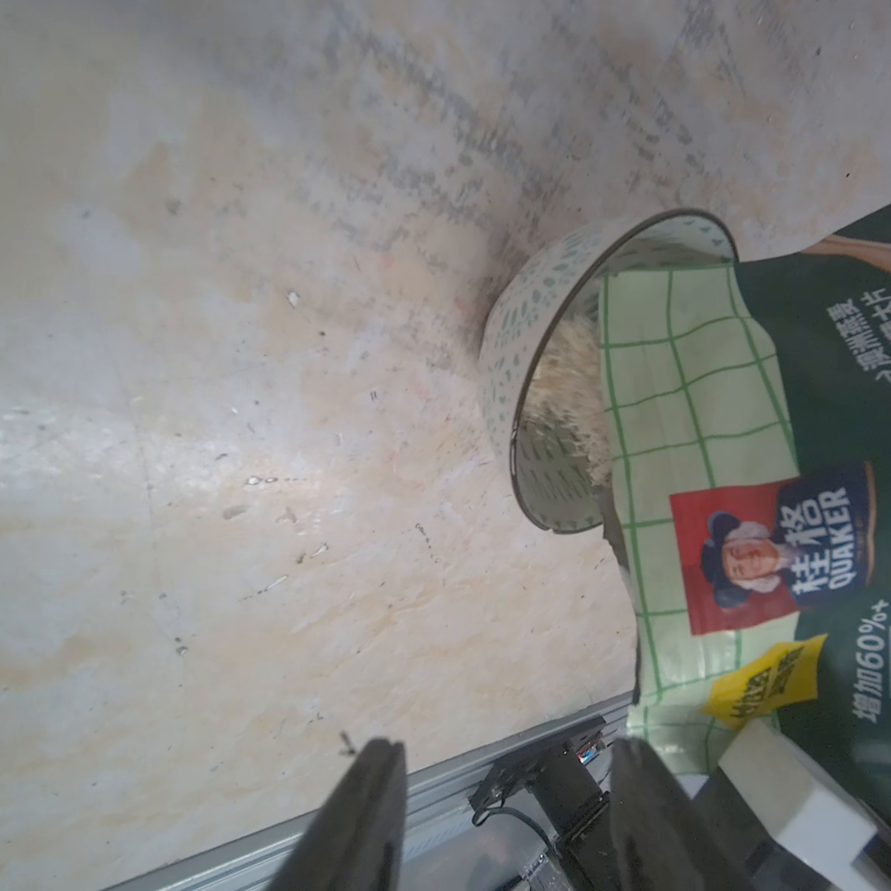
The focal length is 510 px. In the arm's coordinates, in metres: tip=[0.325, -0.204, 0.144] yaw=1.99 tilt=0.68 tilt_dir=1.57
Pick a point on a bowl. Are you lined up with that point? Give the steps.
Bowl: at (523, 323)
Where the gripper would land if lowered straight down: (267, 408)
Offset right in the image ≈ 0.067 m
Offset up in the image ≈ 0.030 m
Image right, in the arm's axes = (cos(yaw), sin(yaw)) = (cos(1.99), sin(1.99)) = (-0.407, 0.913)
Image up, in the arm's axes = (-sin(yaw), cos(yaw)) = (-0.913, -0.407)
Move = offset right × image right + offset up × image up = 0.067 × (-0.407, 0.913) + 0.030 × (-0.913, -0.407) = (-0.055, 0.049) m
Goal = tip + move = (0.325, -0.204) + (-0.055, 0.049) = (0.270, -0.155) m
Length of the move = √((-0.055)² + 0.049²) = 0.074 m
Lined up (within 0.02 m)? 0.074 ≥ 0.02, so no
